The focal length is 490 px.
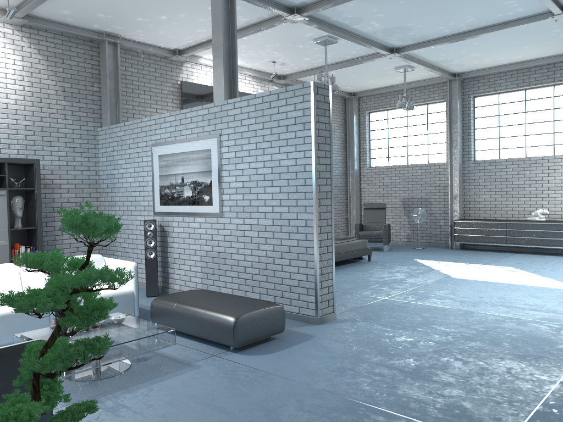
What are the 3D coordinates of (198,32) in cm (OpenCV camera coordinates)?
(-134, -289, 790)

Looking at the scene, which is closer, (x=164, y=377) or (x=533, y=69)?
(x=164, y=377)

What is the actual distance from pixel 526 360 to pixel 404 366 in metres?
0.99

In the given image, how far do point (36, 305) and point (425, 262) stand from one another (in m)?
8.39

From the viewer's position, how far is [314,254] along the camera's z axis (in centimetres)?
503

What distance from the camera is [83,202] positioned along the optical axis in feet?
25.7

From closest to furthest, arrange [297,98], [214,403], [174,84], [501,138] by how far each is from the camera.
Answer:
[214,403] < [297,98] < [174,84] < [501,138]

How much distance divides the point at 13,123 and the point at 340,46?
5.51 meters

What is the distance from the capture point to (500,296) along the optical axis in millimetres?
6174

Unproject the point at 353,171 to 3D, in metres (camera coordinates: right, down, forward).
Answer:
(1.93, -1.06, 13.10)

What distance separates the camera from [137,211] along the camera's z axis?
729 cm

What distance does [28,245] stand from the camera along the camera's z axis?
695 cm

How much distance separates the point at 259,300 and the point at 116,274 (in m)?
3.08

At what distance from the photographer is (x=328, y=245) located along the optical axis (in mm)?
5166

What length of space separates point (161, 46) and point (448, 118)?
21.4 ft

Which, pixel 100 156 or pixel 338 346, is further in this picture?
pixel 100 156

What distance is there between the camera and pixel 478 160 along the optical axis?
11.2 meters

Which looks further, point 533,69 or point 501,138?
point 501,138

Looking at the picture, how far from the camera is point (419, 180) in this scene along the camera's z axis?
12.1 meters

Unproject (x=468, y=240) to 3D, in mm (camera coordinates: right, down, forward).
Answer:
(4135, 662, 10769)

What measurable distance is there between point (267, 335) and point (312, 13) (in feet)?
15.2

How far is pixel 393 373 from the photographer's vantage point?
12.0ft

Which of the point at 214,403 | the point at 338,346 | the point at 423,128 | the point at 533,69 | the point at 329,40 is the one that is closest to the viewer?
the point at 214,403
